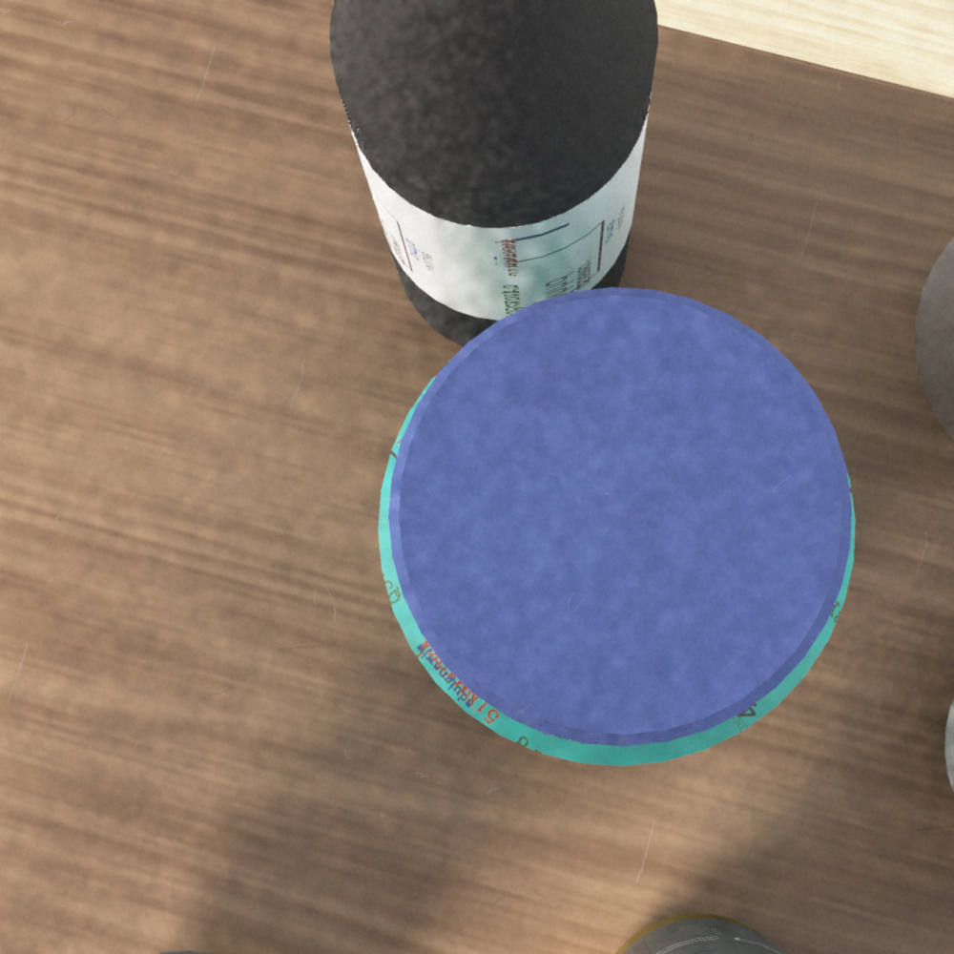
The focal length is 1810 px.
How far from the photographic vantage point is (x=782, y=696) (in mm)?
326

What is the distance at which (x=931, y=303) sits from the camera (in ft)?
1.439

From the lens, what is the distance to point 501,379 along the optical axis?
317mm

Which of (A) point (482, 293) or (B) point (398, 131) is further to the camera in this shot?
(A) point (482, 293)

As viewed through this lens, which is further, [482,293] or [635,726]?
[482,293]

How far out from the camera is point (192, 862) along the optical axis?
17.53 inches

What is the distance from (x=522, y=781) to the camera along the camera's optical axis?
0.445 m

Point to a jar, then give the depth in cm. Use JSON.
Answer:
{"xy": [617, 527], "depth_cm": 31.2}

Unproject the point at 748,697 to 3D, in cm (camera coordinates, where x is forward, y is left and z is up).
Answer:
(30.7, -4.6, -3.8)

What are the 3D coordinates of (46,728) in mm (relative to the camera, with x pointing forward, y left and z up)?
(452, 108, -63)

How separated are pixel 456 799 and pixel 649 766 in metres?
0.048

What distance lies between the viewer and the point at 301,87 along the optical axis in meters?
0.474

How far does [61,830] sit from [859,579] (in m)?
0.207

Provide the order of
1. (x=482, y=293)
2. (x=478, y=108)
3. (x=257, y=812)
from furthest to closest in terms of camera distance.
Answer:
(x=257, y=812) → (x=482, y=293) → (x=478, y=108)

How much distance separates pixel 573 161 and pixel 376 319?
5.85 inches

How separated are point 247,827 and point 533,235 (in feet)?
0.577

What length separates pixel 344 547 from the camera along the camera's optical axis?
45.5 centimetres

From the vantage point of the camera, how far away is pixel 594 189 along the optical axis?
345 mm
